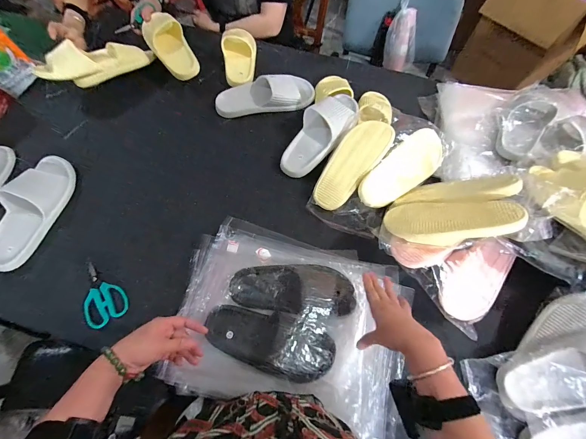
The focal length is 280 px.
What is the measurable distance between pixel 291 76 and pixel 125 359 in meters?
0.777

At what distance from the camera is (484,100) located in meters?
0.773

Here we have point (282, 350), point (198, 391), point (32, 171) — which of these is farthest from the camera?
point (32, 171)

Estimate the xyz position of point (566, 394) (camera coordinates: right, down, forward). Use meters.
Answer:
(0.462, 0.295, 0.479)

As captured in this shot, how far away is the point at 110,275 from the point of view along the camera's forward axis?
2.074 feet

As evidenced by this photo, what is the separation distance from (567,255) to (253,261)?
0.648 meters

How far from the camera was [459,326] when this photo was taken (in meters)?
0.534

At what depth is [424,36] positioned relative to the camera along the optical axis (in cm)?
128.5

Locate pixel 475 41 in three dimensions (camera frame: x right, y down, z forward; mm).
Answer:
(1096, -1063, 1691)

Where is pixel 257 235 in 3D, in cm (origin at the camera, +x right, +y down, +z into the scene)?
(-8.2, 3.9, 66.2)

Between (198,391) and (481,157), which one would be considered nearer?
(198,391)

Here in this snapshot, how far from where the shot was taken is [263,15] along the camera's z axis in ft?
3.144

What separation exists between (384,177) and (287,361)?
46.2 centimetres

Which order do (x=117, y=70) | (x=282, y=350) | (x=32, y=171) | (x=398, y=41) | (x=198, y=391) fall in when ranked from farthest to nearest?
(x=398, y=41), (x=117, y=70), (x=32, y=171), (x=198, y=391), (x=282, y=350)

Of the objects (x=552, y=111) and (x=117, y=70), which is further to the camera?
(x=117, y=70)

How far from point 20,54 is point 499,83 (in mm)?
2232

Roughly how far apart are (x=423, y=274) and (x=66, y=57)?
1035 mm

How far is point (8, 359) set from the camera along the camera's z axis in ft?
4.329

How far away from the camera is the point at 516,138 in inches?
28.98

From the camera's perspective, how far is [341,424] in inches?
15.20

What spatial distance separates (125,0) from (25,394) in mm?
1509

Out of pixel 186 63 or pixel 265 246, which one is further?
pixel 186 63

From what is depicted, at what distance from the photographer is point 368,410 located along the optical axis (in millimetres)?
520
